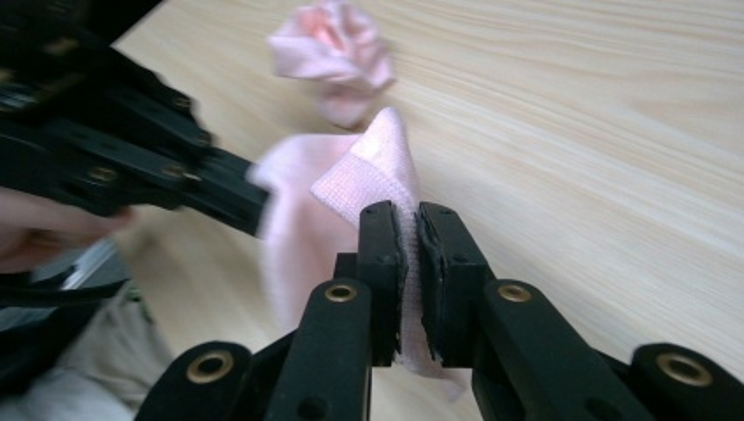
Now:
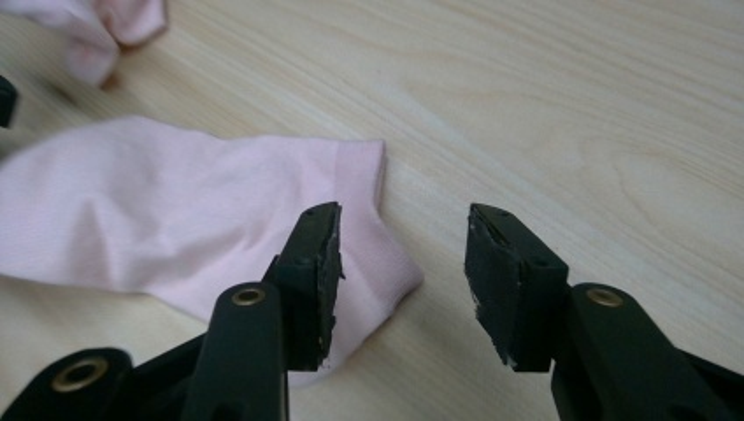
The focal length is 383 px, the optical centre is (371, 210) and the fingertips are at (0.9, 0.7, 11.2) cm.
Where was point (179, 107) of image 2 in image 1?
[417, 139]
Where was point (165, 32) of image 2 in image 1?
[394, 83]
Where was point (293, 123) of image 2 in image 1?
[527, 145]
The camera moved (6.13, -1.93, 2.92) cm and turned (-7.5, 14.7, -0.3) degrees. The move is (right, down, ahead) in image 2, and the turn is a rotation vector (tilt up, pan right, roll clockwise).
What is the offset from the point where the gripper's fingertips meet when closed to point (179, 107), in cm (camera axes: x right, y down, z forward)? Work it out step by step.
In image 1: (417, 139)
Lens distortion: small
Without the rotation = (417, 139) rotated by (7.5, -14.7, 0.3) degrees = (318, 85)
Parallax in x = 318 - 179 = 139 px
Pixels from centre = 318 - 371 = -53 px
Depth = (focal length × move right - pixels from centre × move ahead) / parallax = (383 × 6.13 - (-53) × 2.92) / 139 = (2347.79 - (-154.76)) / 139 = 2502.55 / 139 = 18.0 cm
Right of the camera = (x - centre x) × depth / focal length = (179 - 371) × 18.0 / 383 = -9.0 cm
Down from the camera = (y - centre y) × depth / focal length = (107 - 210) × 18.0 / 383 = -4.8 cm
Offset = (right, down, depth) - fingertips = (-9.0, -4.8, 18.0) - (0.9, 0.7, 11.2) = (-9.9, -5.5, 6.8) cm
Is that point where the fingertips would close? no
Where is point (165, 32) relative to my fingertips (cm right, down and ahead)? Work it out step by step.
In image 1: (394, 83)
Lens distortion: small
Without the rotation = (394, 83) rotated by (7.5, -14.7, 0.3) degrees = (294, 21)
Parallax in x = 294 - 165 = 129 px
Pixels from centre = 294 - 371 = -77 px
Depth = (focal length × move right - pixels from centre × move ahead) / parallax = (383 × 6.13 - (-77) × 2.92) / 129 = (2347.79 - (-224.84)) / 129 = 2572.63 / 129 = 19.9 cm
Right of the camera ≈ -10.8 cm
Down from the camera ≈ -9.4 cm
Offset = (right, down, depth) - fingertips = (-10.8, -9.4, 19.9) - (0.9, 0.7, 11.2) = (-11.7, -10.1, 8.7) cm
Is that point where the fingertips would close? no
